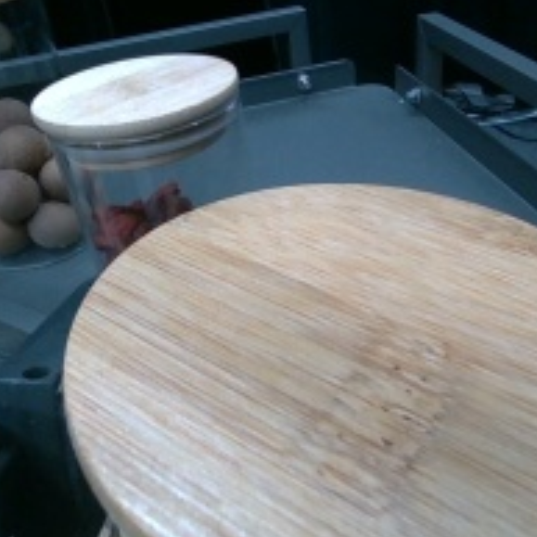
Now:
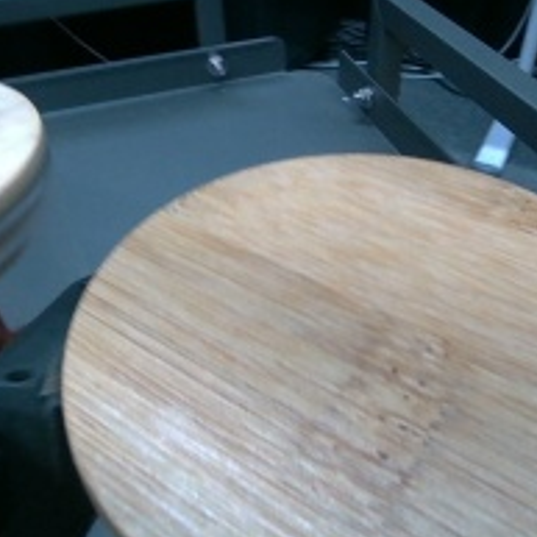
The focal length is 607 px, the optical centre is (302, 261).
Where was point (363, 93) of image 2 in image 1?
[413, 92]
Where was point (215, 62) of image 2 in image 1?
[303, 79]
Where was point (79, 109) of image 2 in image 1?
hidden
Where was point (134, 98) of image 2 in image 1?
[244, 109]
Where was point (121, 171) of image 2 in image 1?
[239, 152]
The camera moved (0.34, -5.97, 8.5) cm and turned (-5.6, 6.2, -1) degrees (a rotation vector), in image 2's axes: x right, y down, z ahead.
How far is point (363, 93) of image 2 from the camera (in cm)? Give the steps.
Same point in image 1: (413, 92)
Lens distortion: small
With the camera's turn undone = (413, 92) rotated by (5.6, -6.2, 1) degrees = (352, 30)
Disparity in y = 30 - 93 = -63 px
Pixels from centre = 30 - 261 = -231 px
Depth = (focal length · move down - pixels from centre · move ahead) / disparity = (607 · (-5.97) - (-231) · 8.5) / (-63) = (-3623.79 - (-1963.5)) / (-63) = -1660.29 / (-63) = 26.4 cm
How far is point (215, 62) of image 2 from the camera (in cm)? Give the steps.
Same point in image 1: (303, 79)
Lens distortion: small
With the camera's turn undone = (303, 79) rotated by (5.6, -6.2, 1) degrees = (240, 10)
Disparity in y = 10 - 62 = -52 px
Pixels from centre = 10 - 261 = -251 px
Depth = (focal length · move down - pixels from centre · move ahead) / disparity = (607 · (-5.97) - (-251) · 8.5) / (-52) = (-3623.79 - (-2133.5)) / (-52) = -1490.29 / (-52) = 28.7 cm
